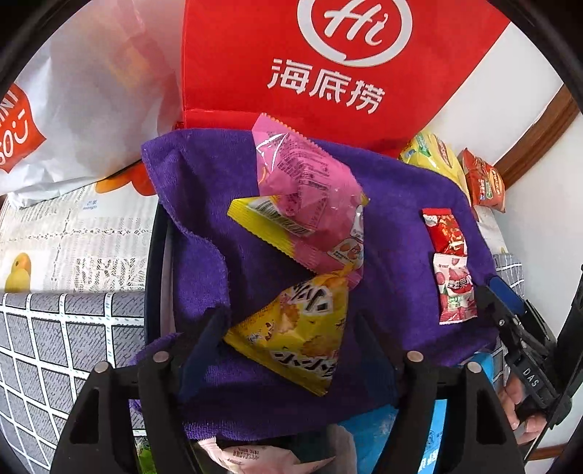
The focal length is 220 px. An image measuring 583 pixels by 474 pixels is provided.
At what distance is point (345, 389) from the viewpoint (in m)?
0.116

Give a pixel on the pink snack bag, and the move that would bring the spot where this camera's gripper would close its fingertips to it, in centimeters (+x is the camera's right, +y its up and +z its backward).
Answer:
(310, 204), offset (1.2, 6.0, 1.6)

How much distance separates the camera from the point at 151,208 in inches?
6.04

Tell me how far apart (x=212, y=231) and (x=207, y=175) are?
0.046 meters

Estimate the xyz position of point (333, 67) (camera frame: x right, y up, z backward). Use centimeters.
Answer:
(3.4, 13.6, -12.2)

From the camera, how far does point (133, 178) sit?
0.517 feet

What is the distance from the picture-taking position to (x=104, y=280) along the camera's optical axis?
11.8 centimetres

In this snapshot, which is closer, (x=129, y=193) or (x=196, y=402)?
(x=196, y=402)

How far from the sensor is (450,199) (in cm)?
22.6

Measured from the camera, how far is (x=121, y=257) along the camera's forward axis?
0.427ft

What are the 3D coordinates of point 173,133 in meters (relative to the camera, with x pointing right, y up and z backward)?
(-0.087, 0.091, -0.139)

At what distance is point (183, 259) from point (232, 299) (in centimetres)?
3.9

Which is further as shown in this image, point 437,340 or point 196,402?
point 437,340

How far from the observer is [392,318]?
0.532 ft

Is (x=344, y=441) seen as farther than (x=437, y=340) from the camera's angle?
No

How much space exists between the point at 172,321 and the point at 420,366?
0.400ft

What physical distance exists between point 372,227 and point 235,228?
120mm

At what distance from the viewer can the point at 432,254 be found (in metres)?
0.205

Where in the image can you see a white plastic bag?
[73,102]

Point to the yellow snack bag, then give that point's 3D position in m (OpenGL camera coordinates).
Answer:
(295, 332), at (0.004, -0.037, -0.100)
